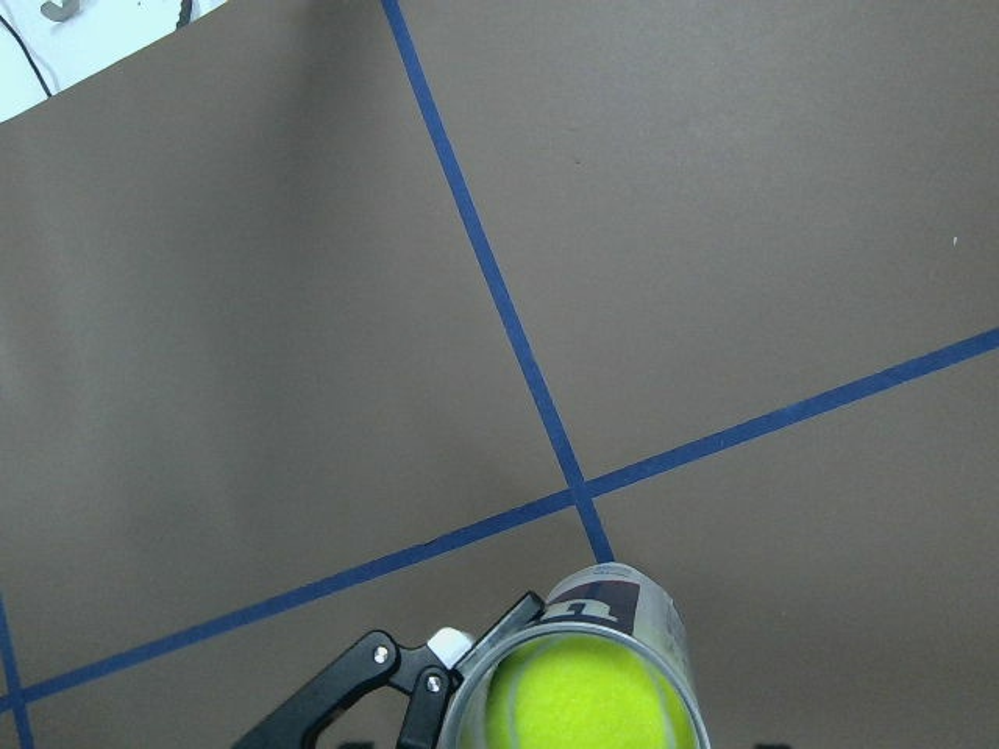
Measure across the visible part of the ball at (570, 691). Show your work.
Real size ≈ 5.6 cm
Opposite edges: (489, 691), (675, 691)
Size in the image = 675 − 489 = 186 px
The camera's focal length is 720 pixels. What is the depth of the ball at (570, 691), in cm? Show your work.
Distance = focal length × real size ÷ size in the image = 720 × 5.6 ÷ 186 = 21.7 cm
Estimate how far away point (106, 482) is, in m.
0.482
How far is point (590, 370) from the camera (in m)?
0.423
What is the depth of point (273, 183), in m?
0.481
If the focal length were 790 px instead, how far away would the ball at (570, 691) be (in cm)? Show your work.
Distance = focal length × real size ÷ size in the image = 790 × 5.6 ÷ 186 = 23.8 cm
